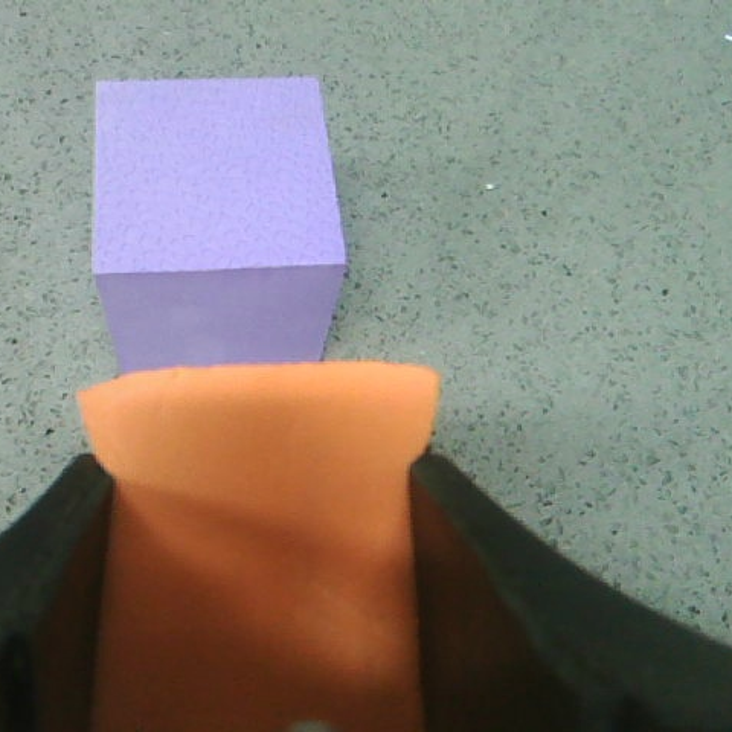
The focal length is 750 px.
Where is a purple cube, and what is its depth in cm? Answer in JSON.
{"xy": [218, 252], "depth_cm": 17.7}
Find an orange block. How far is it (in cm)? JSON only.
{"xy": [260, 603], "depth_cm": 10.8}
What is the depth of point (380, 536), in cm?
11.0
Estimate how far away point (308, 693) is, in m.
0.106
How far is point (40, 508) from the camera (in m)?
0.100
